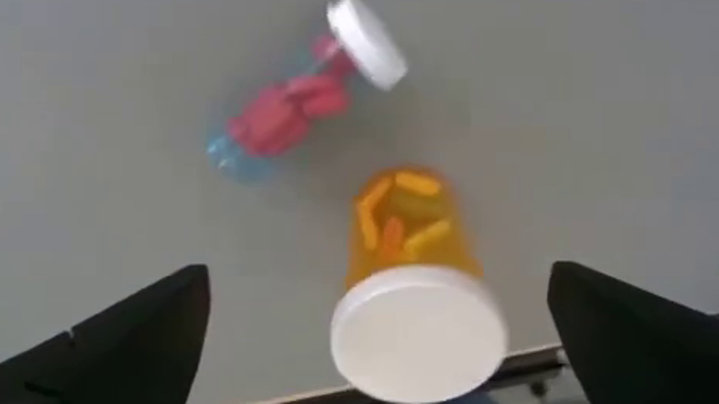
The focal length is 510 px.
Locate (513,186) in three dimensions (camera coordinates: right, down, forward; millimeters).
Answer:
(55, -6, 184)

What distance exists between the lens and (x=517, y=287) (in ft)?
0.682

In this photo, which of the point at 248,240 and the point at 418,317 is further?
the point at 248,240

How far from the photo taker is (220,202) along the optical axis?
18.6cm

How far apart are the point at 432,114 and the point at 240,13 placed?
0.223 feet

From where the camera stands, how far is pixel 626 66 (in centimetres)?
16.1

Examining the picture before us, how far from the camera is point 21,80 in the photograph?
0.161 meters

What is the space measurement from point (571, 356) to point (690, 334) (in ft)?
0.099

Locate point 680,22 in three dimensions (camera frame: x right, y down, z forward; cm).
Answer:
(9.6, -5.4, 15.4)

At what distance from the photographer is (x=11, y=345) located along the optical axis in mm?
225

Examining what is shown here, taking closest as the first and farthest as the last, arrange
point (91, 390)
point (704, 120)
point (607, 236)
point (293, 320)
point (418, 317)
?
1. point (91, 390)
2. point (418, 317)
3. point (704, 120)
4. point (607, 236)
5. point (293, 320)

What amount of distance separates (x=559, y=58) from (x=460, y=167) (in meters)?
0.047

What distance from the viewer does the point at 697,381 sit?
0.070 meters

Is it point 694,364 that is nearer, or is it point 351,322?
point 694,364

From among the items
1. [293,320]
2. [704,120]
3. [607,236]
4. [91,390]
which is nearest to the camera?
[91,390]

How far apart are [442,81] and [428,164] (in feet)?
0.098

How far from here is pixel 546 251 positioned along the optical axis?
0.653 feet

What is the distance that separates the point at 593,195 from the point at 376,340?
10.7 centimetres

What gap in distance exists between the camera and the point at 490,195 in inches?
7.31

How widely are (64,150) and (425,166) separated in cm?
12.7

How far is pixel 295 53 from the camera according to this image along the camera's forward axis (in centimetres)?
15.8

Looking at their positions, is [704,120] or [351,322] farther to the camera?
[704,120]

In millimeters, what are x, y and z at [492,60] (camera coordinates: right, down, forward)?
(41, -44, 159)
